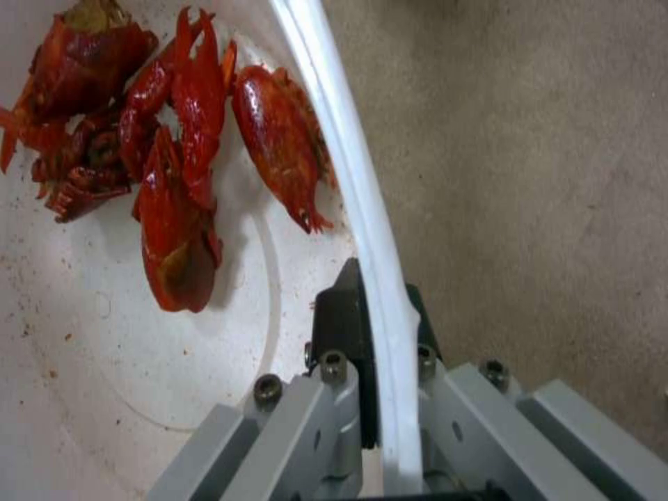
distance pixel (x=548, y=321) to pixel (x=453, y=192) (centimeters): 26.8
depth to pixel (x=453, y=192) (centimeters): 67.9
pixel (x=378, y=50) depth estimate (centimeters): 67.0
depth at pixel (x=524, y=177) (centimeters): 64.2
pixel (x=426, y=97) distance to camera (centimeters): 66.5
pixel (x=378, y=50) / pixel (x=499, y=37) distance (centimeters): 21.9
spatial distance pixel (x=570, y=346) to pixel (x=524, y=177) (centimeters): 26.8
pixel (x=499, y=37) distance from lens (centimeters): 61.7
